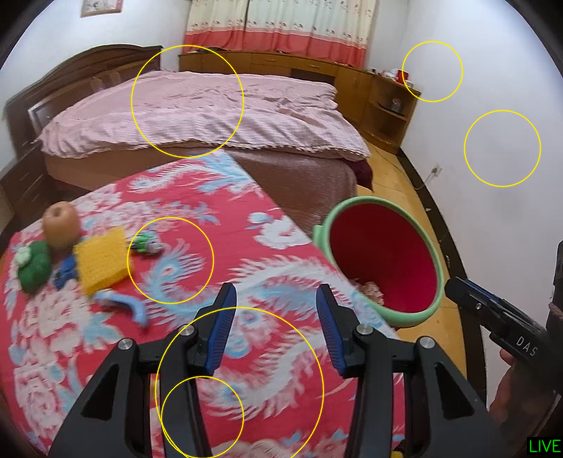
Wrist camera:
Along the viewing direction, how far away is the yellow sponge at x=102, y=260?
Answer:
19.6 centimeters
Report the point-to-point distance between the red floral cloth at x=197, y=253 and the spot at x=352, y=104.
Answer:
281.8 centimeters
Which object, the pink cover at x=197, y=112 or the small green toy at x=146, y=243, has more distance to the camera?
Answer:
the pink cover
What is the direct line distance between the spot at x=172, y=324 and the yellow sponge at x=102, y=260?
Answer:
12.2 centimeters
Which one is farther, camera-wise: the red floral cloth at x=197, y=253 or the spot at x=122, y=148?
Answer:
the spot at x=122, y=148
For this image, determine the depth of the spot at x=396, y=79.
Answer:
182.7 centimeters
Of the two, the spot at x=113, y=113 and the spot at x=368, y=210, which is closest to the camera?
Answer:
the spot at x=368, y=210
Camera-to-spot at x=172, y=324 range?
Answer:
18.6 centimeters
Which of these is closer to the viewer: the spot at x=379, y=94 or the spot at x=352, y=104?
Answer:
the spot at x=379, y=94
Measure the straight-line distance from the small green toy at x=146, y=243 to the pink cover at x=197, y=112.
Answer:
72.2 centimeters
